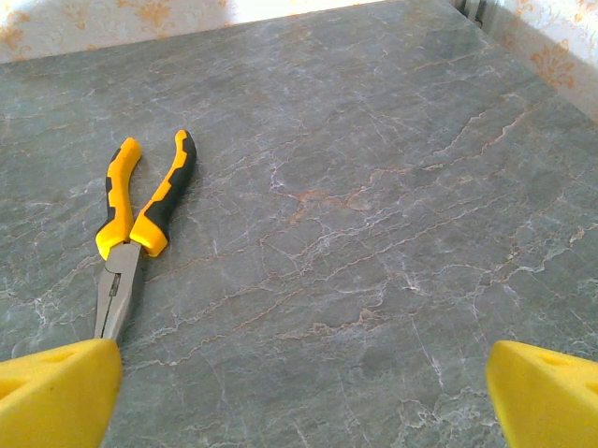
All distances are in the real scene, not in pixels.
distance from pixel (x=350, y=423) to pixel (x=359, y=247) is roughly 8.6 cm
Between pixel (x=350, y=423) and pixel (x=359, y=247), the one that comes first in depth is pixel (x=350, y=423).
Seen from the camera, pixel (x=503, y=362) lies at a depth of 8.7 cm.
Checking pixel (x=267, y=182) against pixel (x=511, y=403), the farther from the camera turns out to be pixel (x=267, y=182).
